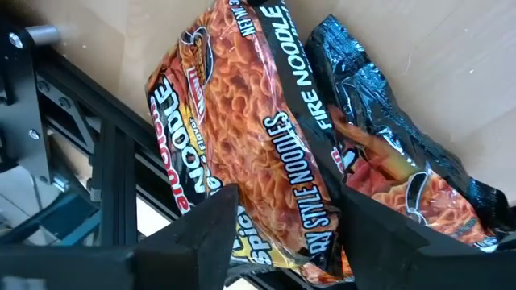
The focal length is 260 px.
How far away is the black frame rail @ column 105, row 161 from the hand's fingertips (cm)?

13.3 cm

